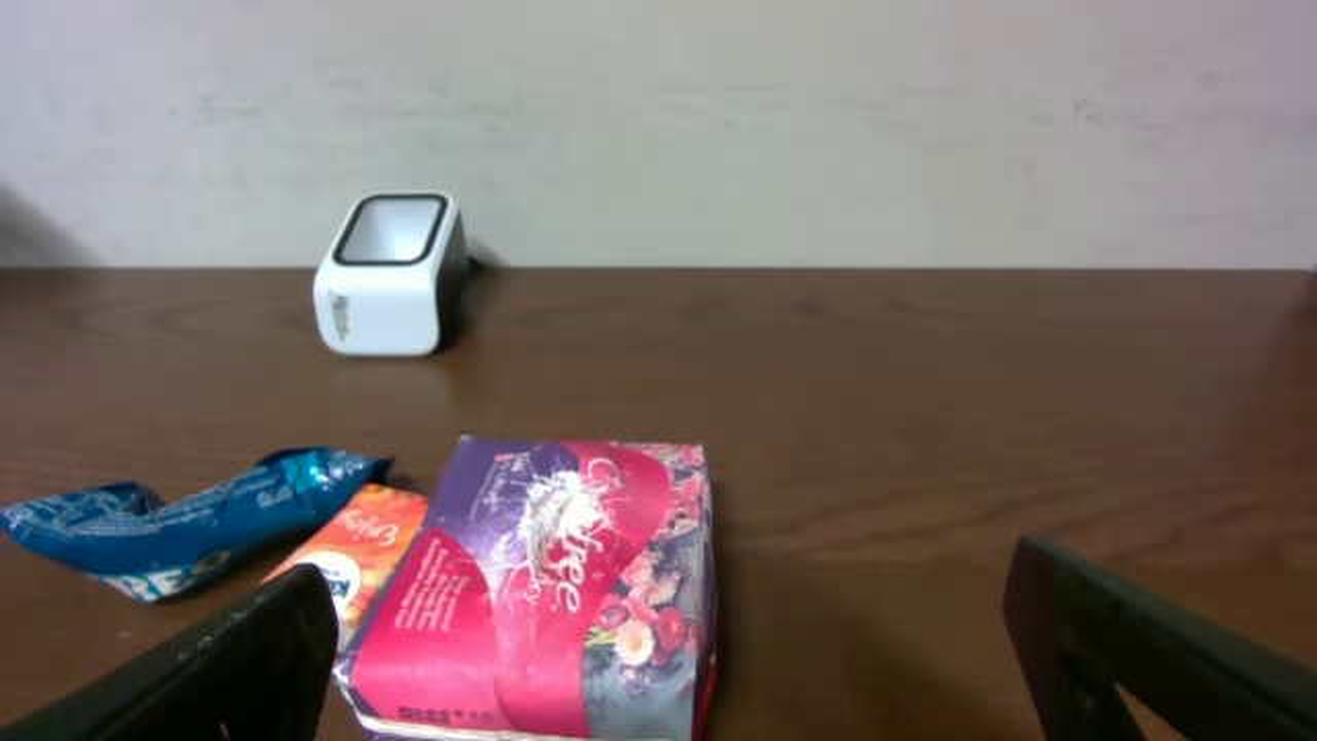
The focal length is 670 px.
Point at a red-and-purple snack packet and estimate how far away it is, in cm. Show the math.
Pixel: (538, 630)
Opposite edges: (385, 588), (712, 586)
Span in the image = √((712 - 385)² + (588 - 586)²) = 327 px
Actual span ≈ 11.5 cm
Depth = focal length · actual span / span in the image = 670 · 11.5 / 327 = 23.6 cm
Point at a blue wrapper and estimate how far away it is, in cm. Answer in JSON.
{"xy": [153, 546], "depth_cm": 27.4}
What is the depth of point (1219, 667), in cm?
6.1
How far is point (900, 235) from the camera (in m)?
0.567
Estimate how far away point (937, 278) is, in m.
0.576
